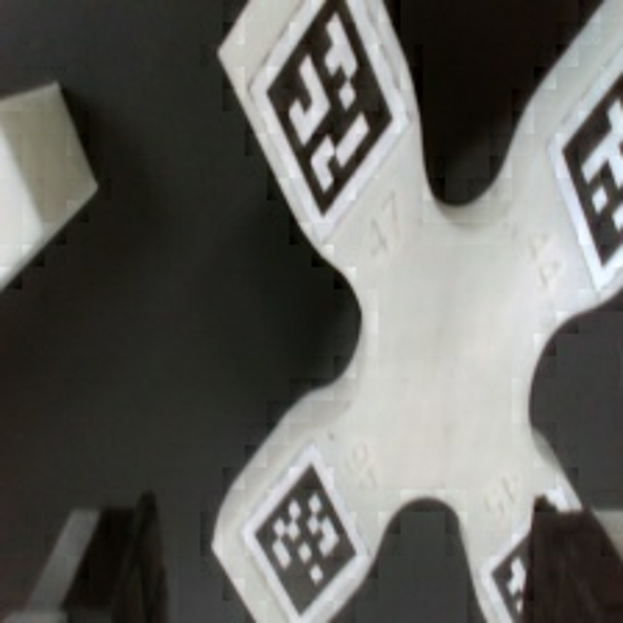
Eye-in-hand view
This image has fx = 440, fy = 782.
Q: Pick the farther one: the surface at (123,235) or the white block at (34,173).
A. the white block at (34,173)
B. the surface at (123,235)
A: B. the surface at (123,235)
Q: Estimate how far from the lens the surface at (354,151) is.
A. 0.07 metres
B. 0.10 metres
A: B. 0.10 metres
Q: the depth at the surface at (165,471)?
A. 0.05 metres
B. 0.16 metres
C. 0.09 metres
A: B. 0.16 metres
Q: please estimate depth for the surface at (368,132)
A. 0.10 metres
B. 0.06 metres
C. 0.14 metres
A: A. 0.10 metres
